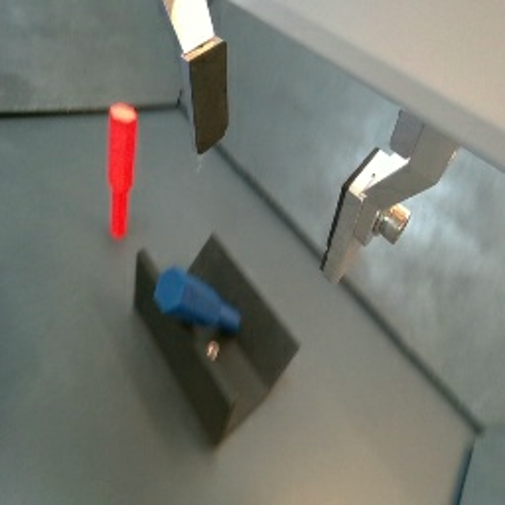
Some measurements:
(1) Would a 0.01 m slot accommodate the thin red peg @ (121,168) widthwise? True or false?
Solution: False.
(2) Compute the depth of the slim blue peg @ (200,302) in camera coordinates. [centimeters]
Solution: 21.1
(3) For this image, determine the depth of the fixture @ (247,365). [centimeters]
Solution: 26.9
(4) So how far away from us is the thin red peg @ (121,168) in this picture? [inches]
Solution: 11.0
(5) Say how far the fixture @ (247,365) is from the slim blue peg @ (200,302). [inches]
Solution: 3.2
